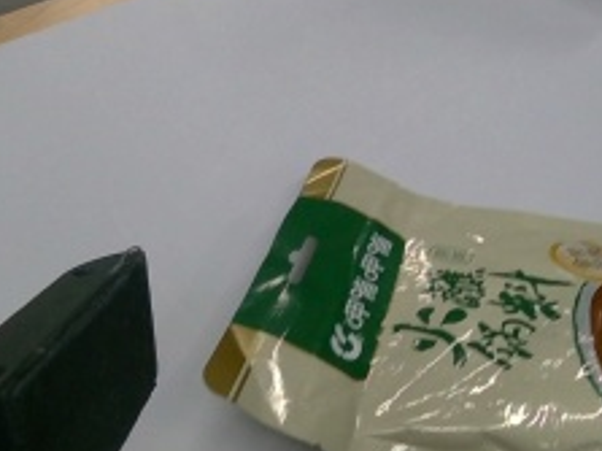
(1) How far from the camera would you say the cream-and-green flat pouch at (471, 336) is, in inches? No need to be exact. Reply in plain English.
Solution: In this image, the depth of the cream-and-green flat pouch at (471, 336) is roughly 8 inches.
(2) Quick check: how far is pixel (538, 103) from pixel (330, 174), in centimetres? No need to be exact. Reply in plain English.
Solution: The distance separating pixel (538, 103) and pixel (330, 174) is roughly 13 centimetres.
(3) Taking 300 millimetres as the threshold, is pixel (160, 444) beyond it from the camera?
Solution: nope
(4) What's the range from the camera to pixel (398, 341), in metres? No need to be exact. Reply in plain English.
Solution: In camera coordinates, pixel (398, 341) has a depth of 0.20 metres.
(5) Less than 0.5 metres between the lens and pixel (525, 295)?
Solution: yep
